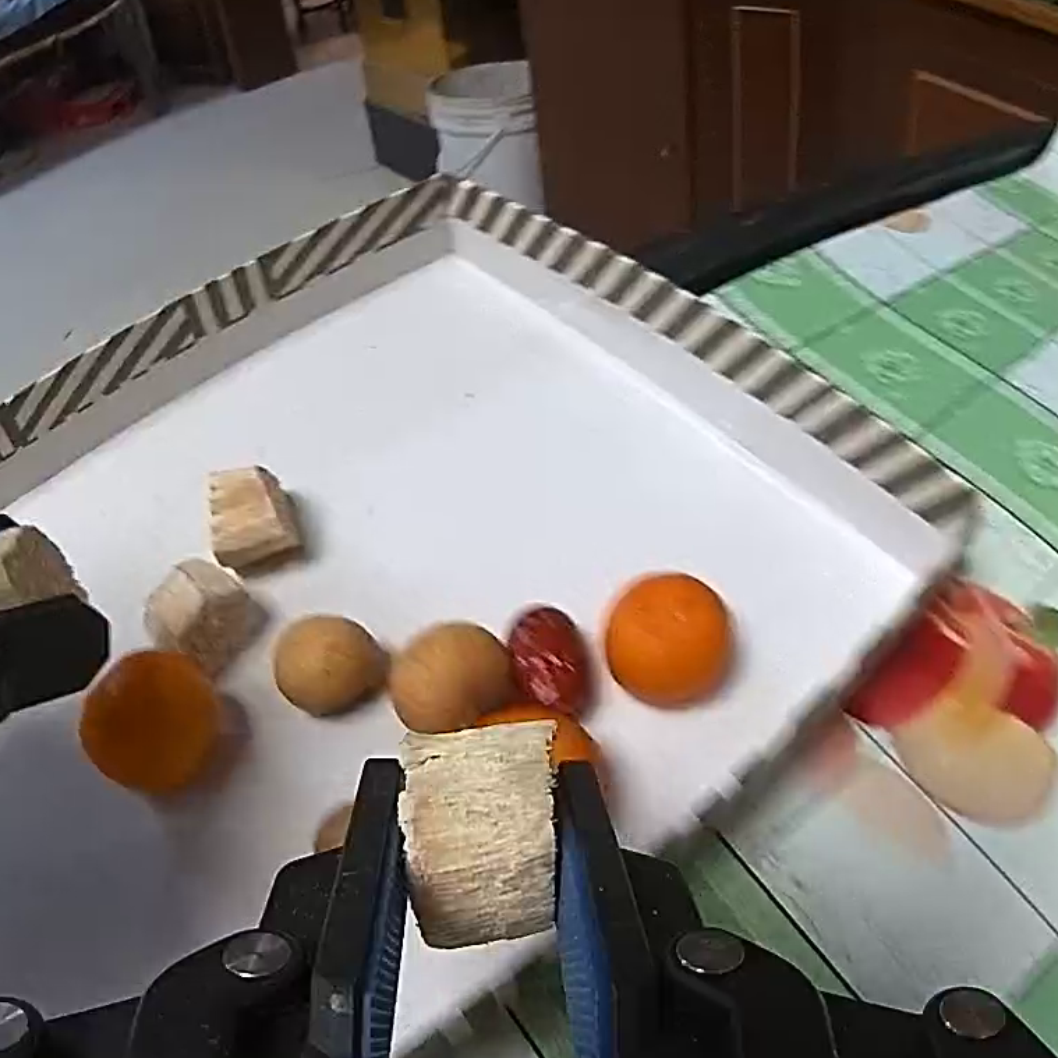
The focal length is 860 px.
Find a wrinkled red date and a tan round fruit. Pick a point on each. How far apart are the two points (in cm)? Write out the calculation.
Wrinkled red date: at (551, 665), depth ~ 19.4 cm
Tan round fruit: at (326, 660), depth ~ 19.6 cm
Difference in the image plane ~ 5.1 cm
Depth difference = 19.6 - 19.4 = 0.2 cm
Total distance = sqrt(difference in the image plane**2 + depth difference**2) = sqrt(5.1**2 + 0.2**2) = 5.1 cm
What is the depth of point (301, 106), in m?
2.85
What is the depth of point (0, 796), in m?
0.20
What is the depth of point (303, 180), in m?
2.34
